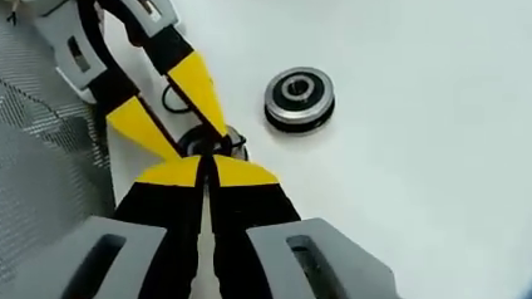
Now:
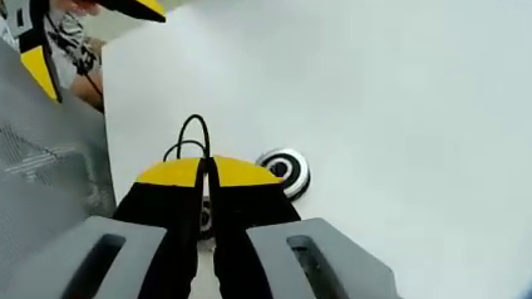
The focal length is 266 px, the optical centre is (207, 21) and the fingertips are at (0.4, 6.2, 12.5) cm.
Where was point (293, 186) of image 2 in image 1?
[315, 107]
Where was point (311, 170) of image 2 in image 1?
[336, 94]
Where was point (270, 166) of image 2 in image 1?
[287, 85]
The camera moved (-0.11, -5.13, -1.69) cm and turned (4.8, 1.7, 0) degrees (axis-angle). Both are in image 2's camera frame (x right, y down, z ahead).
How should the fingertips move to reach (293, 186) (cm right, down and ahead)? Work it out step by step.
Same point in image 1: (315, 107)
Lens distortion: too large to triangulate
Depth ≈ 14.7 cm
Right of the camera ≈ 5.8 cm
Down from the camera ≈ 11.0 cm
Offset = (right, down, depth) − fingertips = (5.8, 11.0, 14.7) − (0.4, 6.2, 12.5) = (5.4, 4.8, 2.2) cm
Between the fingers? no
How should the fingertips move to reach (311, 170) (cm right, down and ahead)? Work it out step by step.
Same point in image 1: (336, 94)
Lens distortion: too large to triangulate
Depth ≈ 16.7 cm
Right of the camera ≈ 7.9 cm
Down from the camera ≈ 11.2 cm
Offset = (right, down, depth) − fingertips = (7.9, 11.2, 16.7) − (0.4, 6.2, 12.5) = (7.5, 5.0, 4.2) cm
Between the fingers? no
